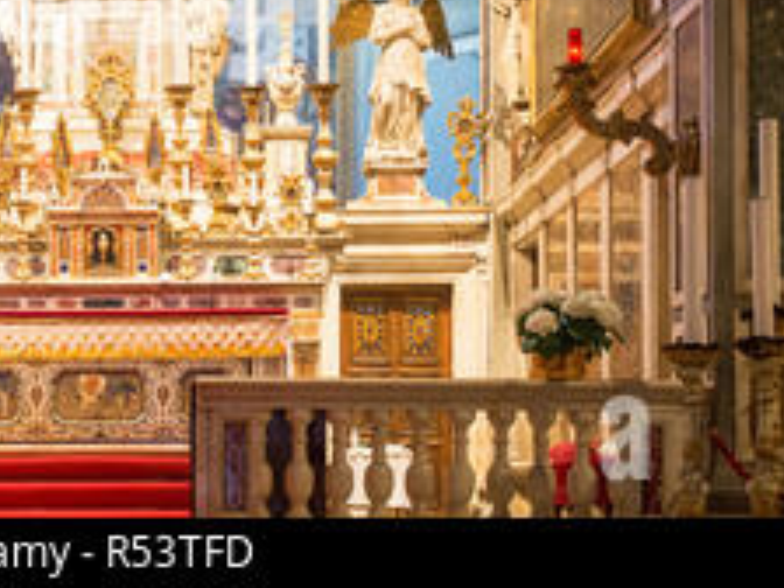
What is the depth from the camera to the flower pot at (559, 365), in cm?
1008.6
